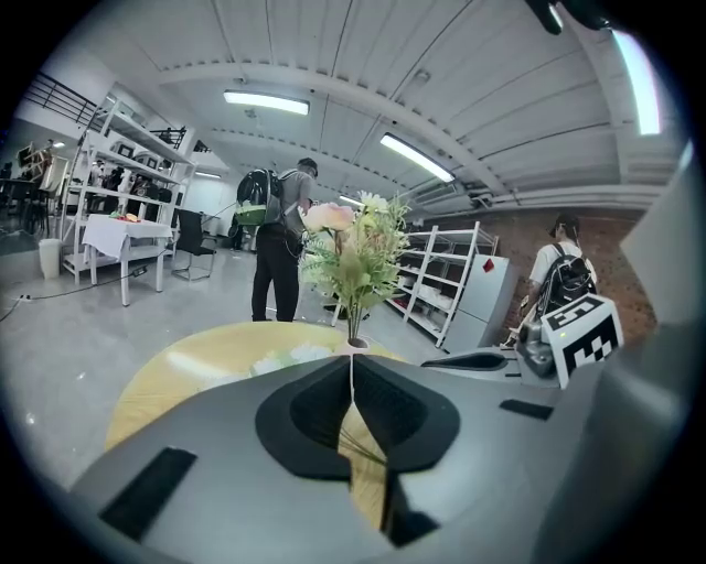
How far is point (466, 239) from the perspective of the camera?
268.9cm

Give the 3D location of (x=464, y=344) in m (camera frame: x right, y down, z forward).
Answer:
(1.599, 0.951, 1.978)

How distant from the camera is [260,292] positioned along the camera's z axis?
58.57 inches

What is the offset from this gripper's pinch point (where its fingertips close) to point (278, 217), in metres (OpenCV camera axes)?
(-0.569, -0.514, 1.088)

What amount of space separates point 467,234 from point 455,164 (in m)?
1.179

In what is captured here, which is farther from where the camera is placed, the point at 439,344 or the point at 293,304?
the point at 439,344

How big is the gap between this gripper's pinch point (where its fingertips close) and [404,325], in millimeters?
3178

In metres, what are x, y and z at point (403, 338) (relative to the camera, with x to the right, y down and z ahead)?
(0.797, 0.949, 2.391)

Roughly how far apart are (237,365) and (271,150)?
4.439m

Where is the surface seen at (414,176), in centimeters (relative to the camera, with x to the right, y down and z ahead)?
(131.1, -207.2, 302.9)

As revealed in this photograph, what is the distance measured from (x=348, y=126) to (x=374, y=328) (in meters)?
3.206

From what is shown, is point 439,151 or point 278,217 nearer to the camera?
point 278,217

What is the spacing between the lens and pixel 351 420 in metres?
0.217

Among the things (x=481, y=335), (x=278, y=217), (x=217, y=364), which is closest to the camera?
(x=217, y=364)

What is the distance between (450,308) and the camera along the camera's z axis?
234.2 cm

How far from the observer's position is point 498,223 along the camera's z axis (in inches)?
91.45

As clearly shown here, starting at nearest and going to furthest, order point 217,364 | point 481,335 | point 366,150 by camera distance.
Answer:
point 217,364, point 481,335, point 366,150

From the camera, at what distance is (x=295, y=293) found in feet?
4.542

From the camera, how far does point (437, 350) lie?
2.247 metres

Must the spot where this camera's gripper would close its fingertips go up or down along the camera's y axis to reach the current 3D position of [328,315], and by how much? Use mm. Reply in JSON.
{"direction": "down", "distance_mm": 527}

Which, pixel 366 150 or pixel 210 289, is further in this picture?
pixel 366 150

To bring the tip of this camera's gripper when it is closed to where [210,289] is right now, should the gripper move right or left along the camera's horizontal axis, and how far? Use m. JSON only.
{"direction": "left", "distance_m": 1.959}

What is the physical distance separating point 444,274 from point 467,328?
1.556m

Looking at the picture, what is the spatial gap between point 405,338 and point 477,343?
102.6 cm

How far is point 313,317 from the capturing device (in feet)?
7.284

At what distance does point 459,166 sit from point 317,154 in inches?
109.68

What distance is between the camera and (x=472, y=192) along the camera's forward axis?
96.02 inches
